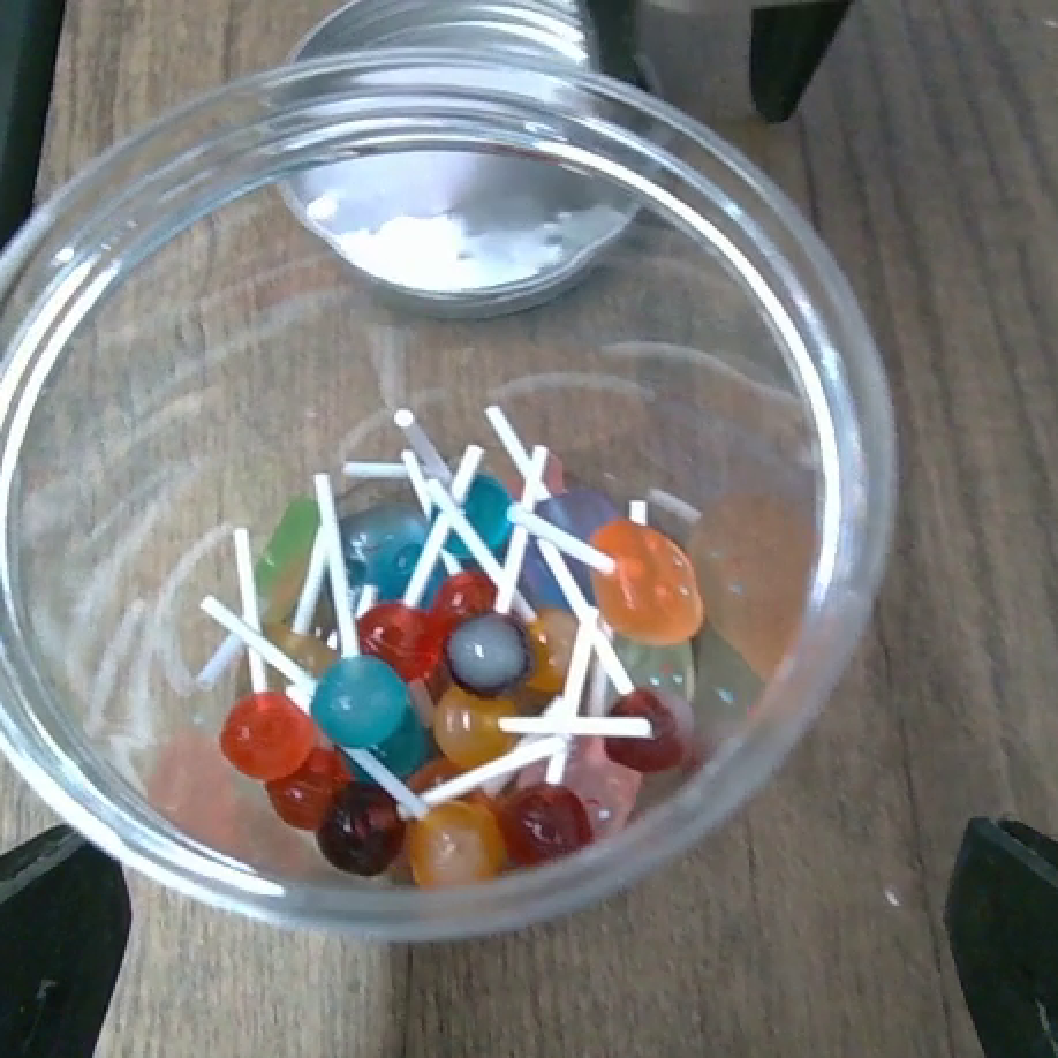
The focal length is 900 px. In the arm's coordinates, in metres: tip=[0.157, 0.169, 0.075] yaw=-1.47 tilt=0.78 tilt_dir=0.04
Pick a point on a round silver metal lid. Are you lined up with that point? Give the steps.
Round silver metal lid: at (466, 236)
Spot straight below the gripper: (536, 877)
Offset right in the image ≈ -0.012 m
Offset up in the image ≈ 0.133 m
Image right, in the arm's axes = (cos(yaw), sin(yaw)) = (cos(-1.47), sin(-1.47)) = (0.101, -0.995)
Image up, in the arm's axes = (-sin(yaw), cos(yaw)) = (0.995, 0.101)
Move = offset right × image right + offset up × image up = -0.012 × (0.101, -0.995) + 0.133 × (0.995, 0.101) = (0.131, 0.025) m
New position = tip + move = (0.157, 0.169) + (0.131, 0.025) = (0.288, 0.194) m
Length of the move = √(0.131² + 0.025²) = 0.133 m
Lined up (within 0.02 m)? 0.133 ≥ 0.02, so no
